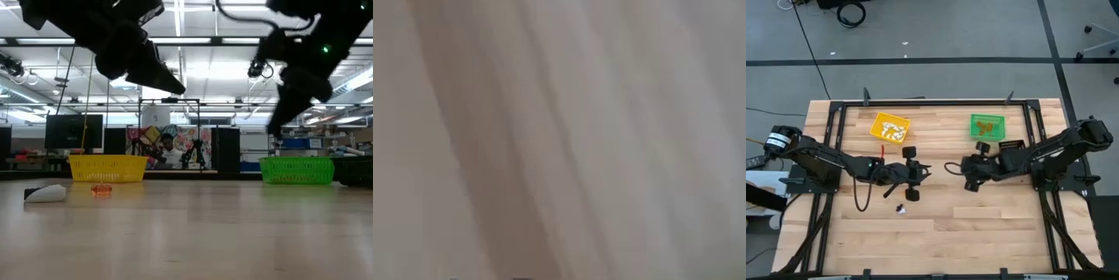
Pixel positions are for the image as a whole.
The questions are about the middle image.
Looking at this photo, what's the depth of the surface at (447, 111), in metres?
0.220 metres from the camera.
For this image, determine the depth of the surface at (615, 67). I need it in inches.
About 10.9 inches from the camera.
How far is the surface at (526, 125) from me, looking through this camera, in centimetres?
Close to 23.8 centimetres.
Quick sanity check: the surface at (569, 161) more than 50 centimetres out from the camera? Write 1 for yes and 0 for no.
0
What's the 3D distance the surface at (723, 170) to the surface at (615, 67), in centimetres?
~7.0 centimetres
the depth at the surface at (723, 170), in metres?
The surface at (723, 170) sits about 0.288 metres away.
